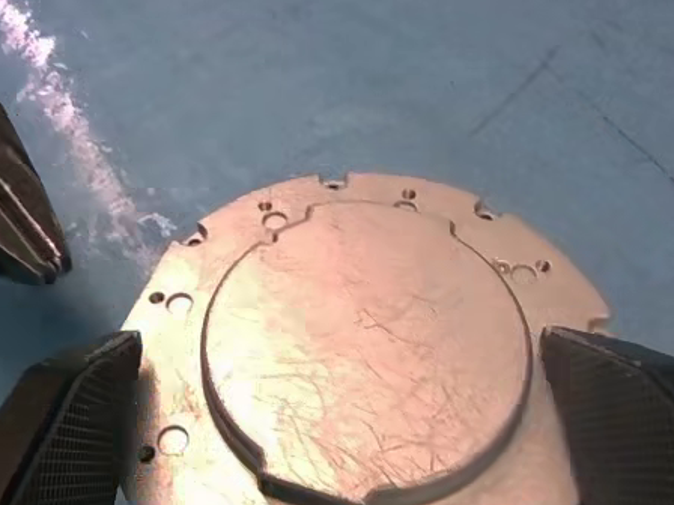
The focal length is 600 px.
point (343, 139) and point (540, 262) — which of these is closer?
point (540, 262)

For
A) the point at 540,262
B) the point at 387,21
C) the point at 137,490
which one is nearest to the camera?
the point at 137,490

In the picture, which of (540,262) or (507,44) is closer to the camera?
(540,262)

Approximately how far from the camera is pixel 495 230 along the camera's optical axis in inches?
4.80

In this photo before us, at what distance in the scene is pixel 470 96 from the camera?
0.22 m

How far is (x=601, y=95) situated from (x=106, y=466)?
0.20 m

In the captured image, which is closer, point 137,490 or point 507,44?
point 137,490

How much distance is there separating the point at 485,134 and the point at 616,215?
4.9 centimetres

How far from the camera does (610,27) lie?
0.24 meters

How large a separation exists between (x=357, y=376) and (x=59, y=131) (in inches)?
7.08

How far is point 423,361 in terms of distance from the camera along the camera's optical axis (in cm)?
9.5

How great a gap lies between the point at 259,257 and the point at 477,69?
5.96 inches

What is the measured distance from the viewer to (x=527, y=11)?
0.25 meters

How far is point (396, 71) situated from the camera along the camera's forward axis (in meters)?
0.23

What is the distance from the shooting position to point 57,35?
26.1cm

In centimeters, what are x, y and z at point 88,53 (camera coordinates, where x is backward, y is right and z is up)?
(-25.1, -10.7, 8.6)

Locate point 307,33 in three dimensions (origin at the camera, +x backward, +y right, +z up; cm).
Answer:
(-25.0, -1.2, 9.0)

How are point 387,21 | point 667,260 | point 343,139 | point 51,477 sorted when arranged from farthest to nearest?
point 387,21 > point 343,139 > point 667,260 > point 51,477

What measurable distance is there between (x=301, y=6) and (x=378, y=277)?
7.65 inches

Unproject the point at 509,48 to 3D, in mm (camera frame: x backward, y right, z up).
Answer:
(-234, 64, 76)

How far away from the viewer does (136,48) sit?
251mm

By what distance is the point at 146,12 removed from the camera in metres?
0.27

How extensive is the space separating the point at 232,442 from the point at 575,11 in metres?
0.23
